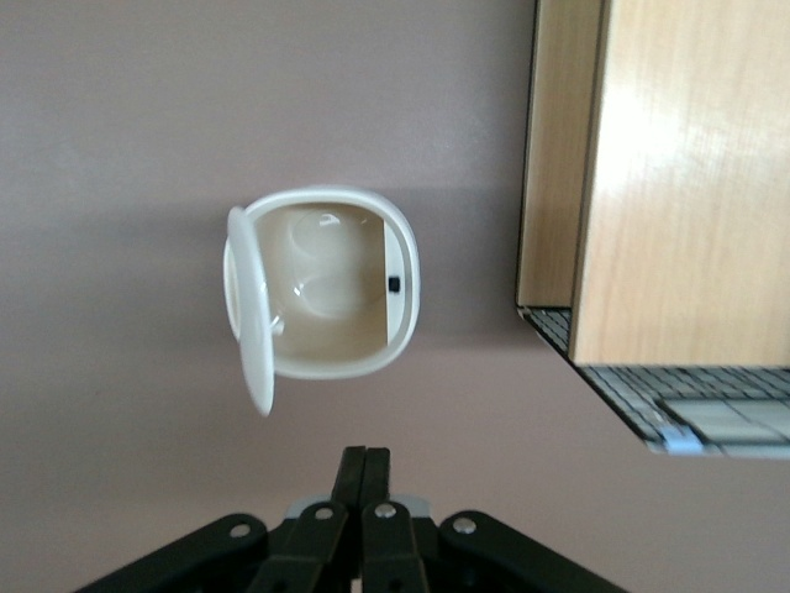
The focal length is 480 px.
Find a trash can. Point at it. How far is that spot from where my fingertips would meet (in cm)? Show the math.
Where the fingertips would meet: at (370, 461), depth: about 15.5 cm
Trash can: at (328, 292), depth: about 46.0 cm
Ahead = object depth - fingertip depth = 46.0 - 15.5 = 30.5 cm
Right of the fingertips: about -5.9 cm
Down from the fingertips: about -5.8 cm
Straight-line distance = sqrt(ahead^2 + right^2 + down^2) = sqrt(30.5^2 + (-5.9)^2 + (-5.8)^2) = 31.6 cm
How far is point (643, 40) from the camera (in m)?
0.264
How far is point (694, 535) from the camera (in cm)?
53.7
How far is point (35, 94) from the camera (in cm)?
42.1
